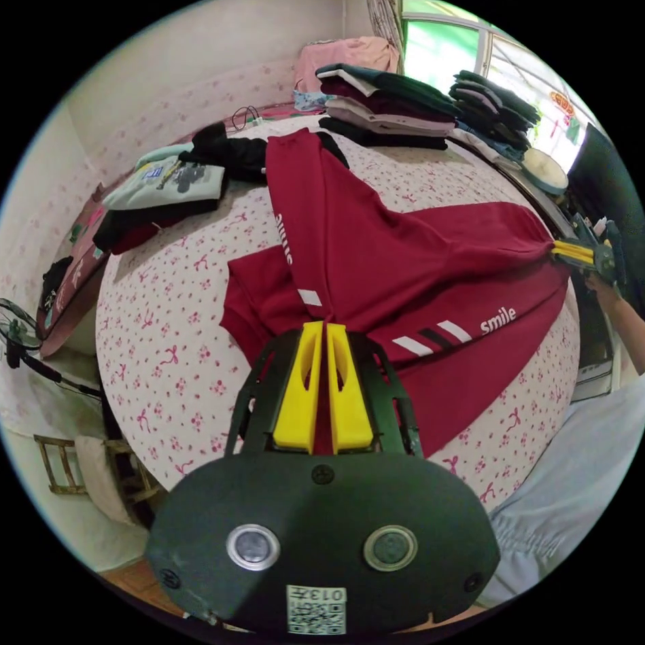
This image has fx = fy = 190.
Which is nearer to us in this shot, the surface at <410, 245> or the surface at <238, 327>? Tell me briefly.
Looks like the surface at <238, 327>.

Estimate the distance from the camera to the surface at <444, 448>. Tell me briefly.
I'd estimate 0.136 m.

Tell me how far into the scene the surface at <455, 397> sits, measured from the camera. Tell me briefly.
Around 0.145 m.

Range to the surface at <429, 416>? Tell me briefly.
Roughly 0.142 m.

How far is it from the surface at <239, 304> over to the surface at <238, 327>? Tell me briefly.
roughly 0.025 m

